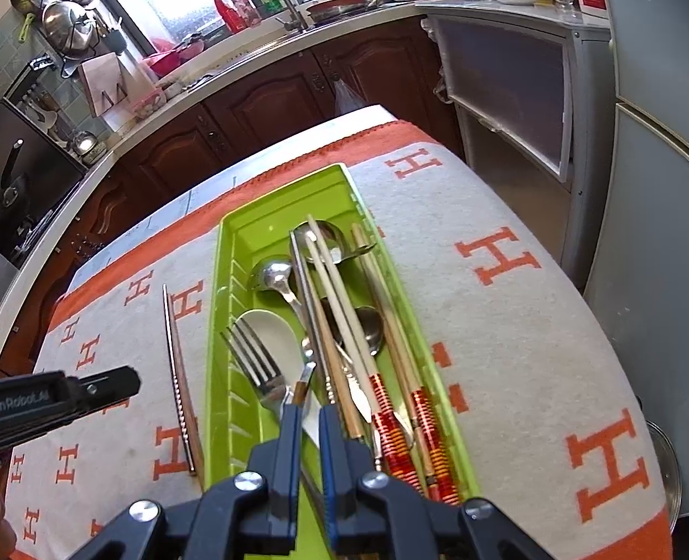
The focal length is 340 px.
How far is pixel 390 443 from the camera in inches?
5.78

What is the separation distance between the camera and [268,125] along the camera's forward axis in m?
0.976

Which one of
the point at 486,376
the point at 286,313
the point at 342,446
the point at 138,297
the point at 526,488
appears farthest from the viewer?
the point at 138,297

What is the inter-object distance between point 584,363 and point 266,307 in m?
0.222

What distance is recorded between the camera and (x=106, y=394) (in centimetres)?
14.1

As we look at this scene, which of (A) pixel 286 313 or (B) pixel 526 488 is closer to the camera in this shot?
(B) pixel 526 488

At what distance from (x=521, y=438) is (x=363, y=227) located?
0.611ft

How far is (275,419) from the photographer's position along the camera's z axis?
18.8 cm

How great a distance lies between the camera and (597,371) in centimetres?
14.4

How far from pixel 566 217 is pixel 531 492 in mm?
699

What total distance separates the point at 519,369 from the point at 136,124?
1.473 m

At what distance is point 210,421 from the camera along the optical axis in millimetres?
152

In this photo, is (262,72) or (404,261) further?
(262,72)

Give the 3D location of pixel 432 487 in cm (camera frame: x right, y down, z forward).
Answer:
(4.3, 9.3, 13.1)

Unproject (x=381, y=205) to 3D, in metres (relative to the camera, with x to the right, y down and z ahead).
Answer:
(0.033, -0.066, 0.296)

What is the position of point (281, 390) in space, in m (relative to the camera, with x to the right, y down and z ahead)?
(-0.035, 0.063, 0.184)

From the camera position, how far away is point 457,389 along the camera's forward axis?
169 millimetres

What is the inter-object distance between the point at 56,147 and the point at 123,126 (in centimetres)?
36.4

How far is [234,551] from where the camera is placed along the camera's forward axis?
4.9 cm

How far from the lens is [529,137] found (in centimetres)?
61.8

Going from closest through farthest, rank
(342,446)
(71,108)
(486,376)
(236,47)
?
(342,446) < (486,376) < (71,108) < (236,47)

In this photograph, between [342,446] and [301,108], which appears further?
[301,108]

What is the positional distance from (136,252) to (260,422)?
38.3cm
